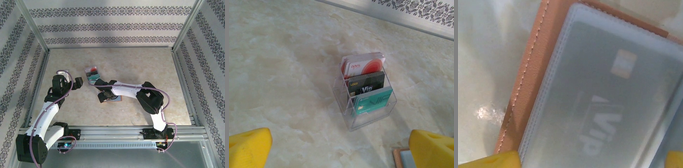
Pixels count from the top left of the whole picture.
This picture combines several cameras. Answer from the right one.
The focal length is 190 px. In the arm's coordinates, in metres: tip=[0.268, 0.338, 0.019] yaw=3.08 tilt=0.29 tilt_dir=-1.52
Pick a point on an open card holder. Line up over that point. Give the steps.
Open card holder: at (535, 65)
Where the gripper would land: (593, 160)
Error right in the image ≈ -0.028 m
Error up in the image ≈ 0.046 m
Image right, in the arm's axes = (cos(yaw), sin(yaw)) = (cos(3.08), sin(3.08)) = (-0.998, 0.062)
Image up, in the arm's axes = (-sin(yaw), cos(yaw)) = (-0.062, -0.998)
Move = error right × image right + error up × image up = -0.028 × (-0.998, 0.062) + 0.046 × (-0.062, -0.998) = (0.025, -0.048) m
Target = tip + move = (0.268, 0.338) + (0.025, -0.048) = (0.293, 0.290) m
Distance to move = √(0.025² + (-0.048)²) = 0.054 m
Lined up to begin with (within 0.02 m)? 0.054 ≥ 0.02, so no
